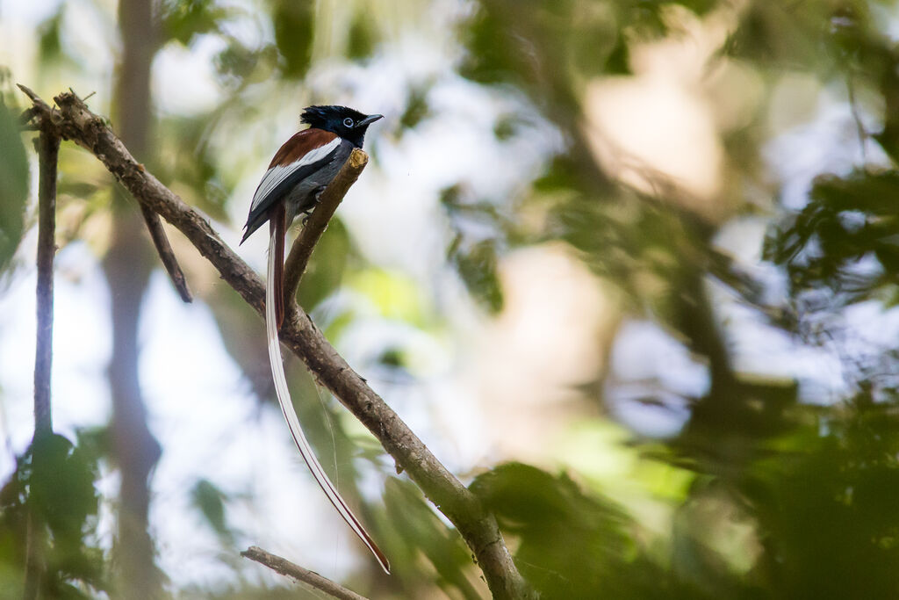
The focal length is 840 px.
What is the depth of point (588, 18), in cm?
47.8
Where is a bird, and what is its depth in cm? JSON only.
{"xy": [279, 211], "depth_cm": 48.8}
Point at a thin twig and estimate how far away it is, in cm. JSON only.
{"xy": [45, 280], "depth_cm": 45.4}
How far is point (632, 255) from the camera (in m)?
0.319
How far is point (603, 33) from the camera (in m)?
0.462
